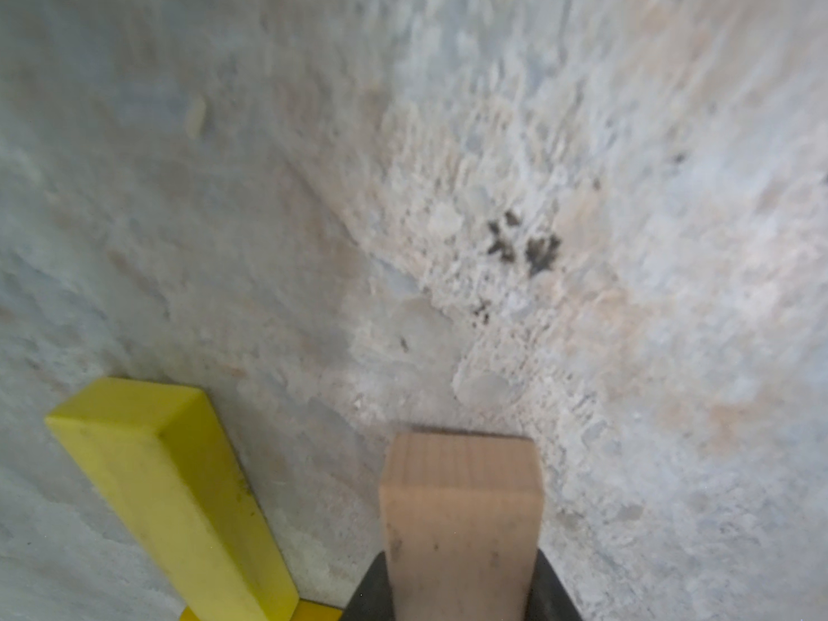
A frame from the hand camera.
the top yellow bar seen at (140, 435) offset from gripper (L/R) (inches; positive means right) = -2.5
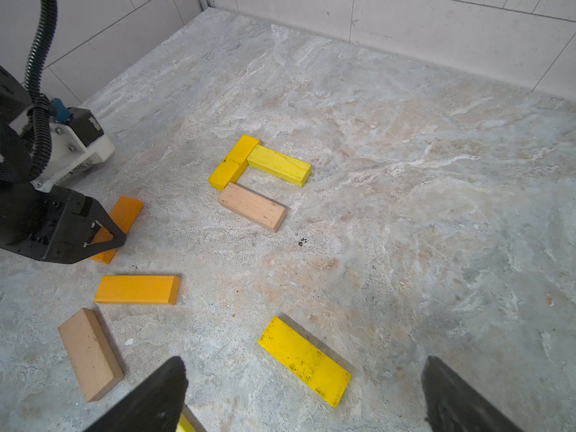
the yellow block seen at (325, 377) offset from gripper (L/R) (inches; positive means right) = +0.9
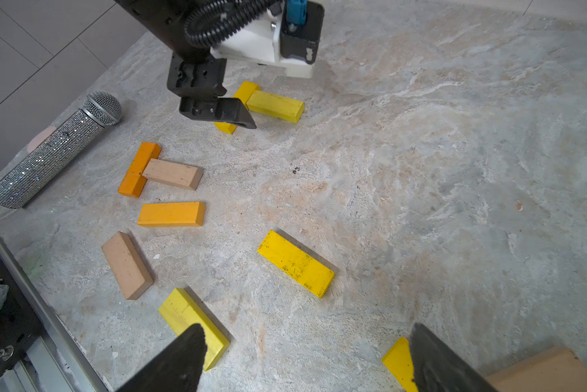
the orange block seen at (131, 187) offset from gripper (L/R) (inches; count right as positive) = -10.6
